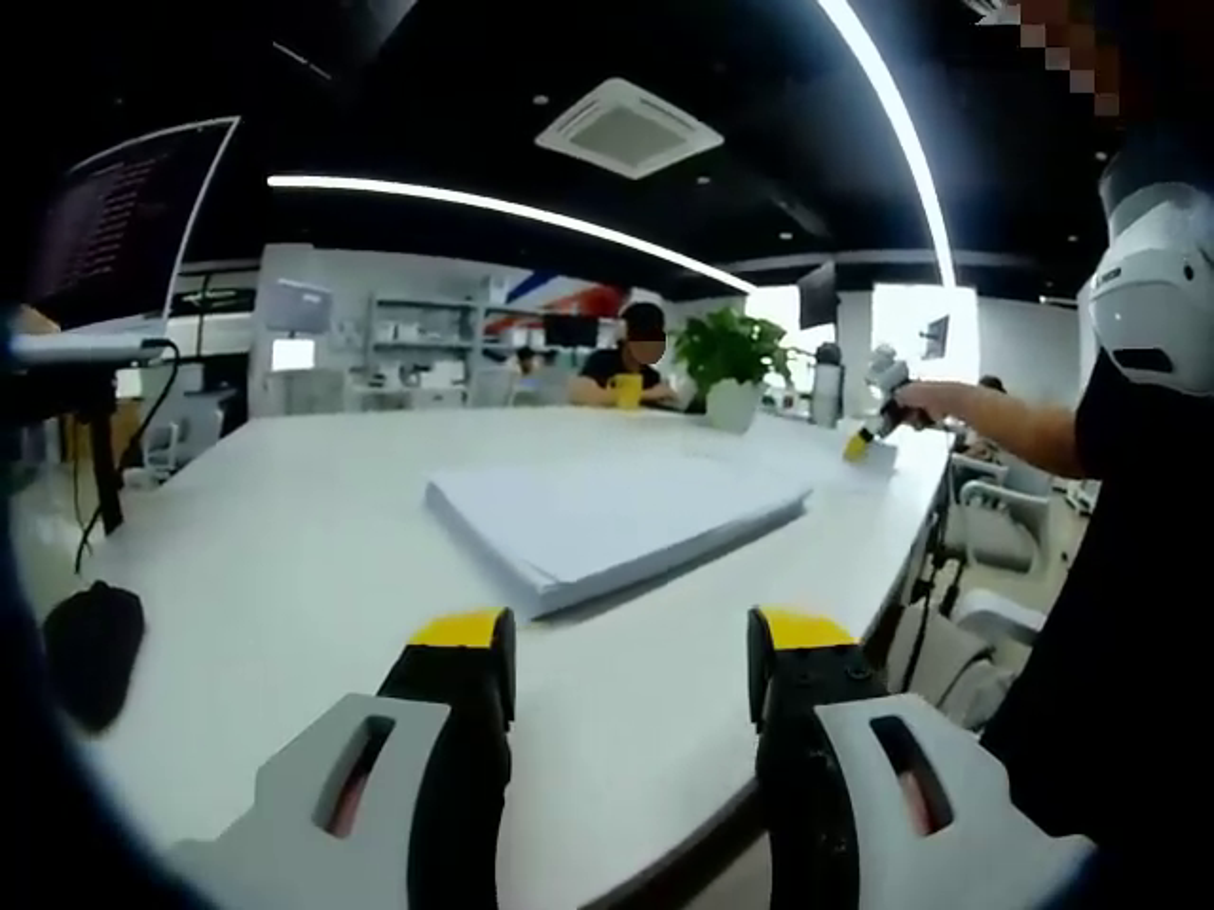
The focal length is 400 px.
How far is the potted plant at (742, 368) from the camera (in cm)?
100.8
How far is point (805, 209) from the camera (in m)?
3.43
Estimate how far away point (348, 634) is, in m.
0.14
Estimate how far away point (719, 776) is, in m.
0.09
